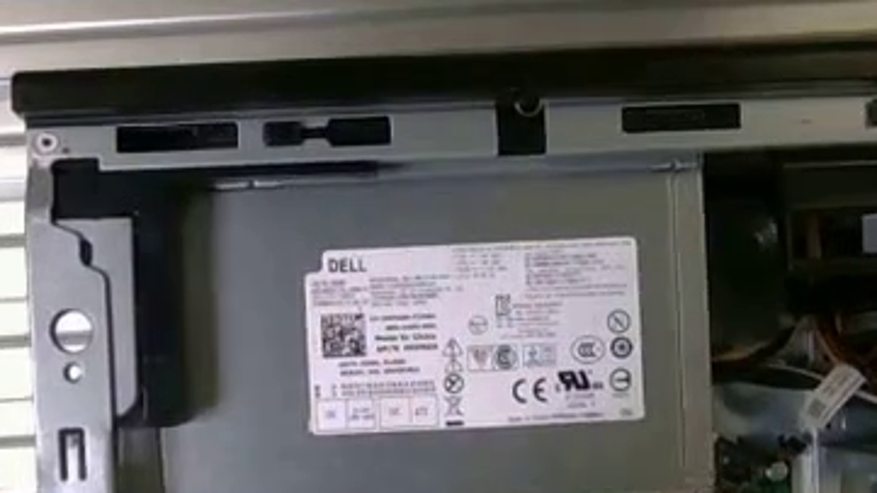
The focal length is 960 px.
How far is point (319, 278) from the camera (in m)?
0.223
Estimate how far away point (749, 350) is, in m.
0.367
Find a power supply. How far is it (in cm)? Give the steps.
Location: (443, 372)
Opposite edges: (186, 339), (706, 320)
Apparent size = √((706 - 186)² + (339 - 320)²) = 520 px
Actual size ≈ 12.1 cm
Depth = focal length · actual size / apparent size = 960 · 12.1 / 520 = 22.3 cm
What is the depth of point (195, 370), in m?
0.222
